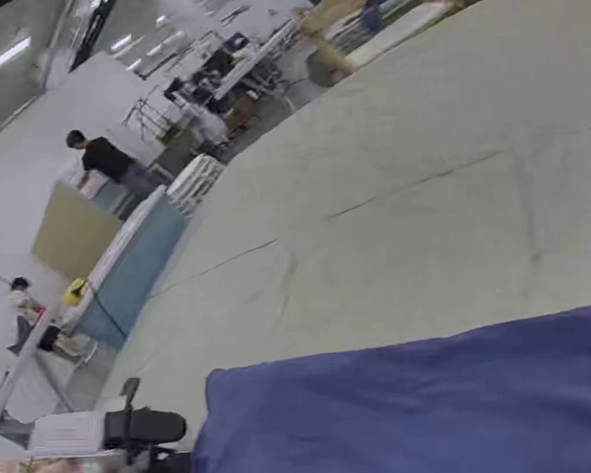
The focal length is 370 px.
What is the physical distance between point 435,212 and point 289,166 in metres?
0.519

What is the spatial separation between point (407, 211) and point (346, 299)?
5.09 inches

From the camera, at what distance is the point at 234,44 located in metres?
6.566

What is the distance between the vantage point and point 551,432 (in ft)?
0.551

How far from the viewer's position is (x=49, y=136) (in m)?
4.977

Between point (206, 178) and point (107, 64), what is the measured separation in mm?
6456

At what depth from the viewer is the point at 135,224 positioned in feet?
3.772

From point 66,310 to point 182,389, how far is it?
0.711 meters

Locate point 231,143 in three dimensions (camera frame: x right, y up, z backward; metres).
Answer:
(-0.939, 1.451, -5.533)

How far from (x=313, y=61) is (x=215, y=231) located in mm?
1612

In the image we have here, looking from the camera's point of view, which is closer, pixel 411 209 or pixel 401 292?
pixel 401 292

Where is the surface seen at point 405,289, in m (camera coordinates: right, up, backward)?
(0.109, -0.048, -0.353)

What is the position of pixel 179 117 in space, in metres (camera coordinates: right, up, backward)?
(-1.704, 1.908, -5.397)

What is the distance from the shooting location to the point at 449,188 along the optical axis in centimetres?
40.5

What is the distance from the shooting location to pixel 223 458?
34.2cm

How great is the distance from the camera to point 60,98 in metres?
5.367

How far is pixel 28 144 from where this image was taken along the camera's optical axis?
15.496 ft

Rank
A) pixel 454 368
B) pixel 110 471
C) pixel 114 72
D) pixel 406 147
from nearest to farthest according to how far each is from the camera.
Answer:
pixel 454 368, pixel 110 471, pixel 406 147, pixel 114 72

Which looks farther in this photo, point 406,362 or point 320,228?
point 320,228

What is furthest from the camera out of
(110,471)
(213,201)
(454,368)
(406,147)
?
(213,201)

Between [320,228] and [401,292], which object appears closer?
[401,292]

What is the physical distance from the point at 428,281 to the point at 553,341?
0.141 metres

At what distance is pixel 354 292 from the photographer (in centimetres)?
40.4
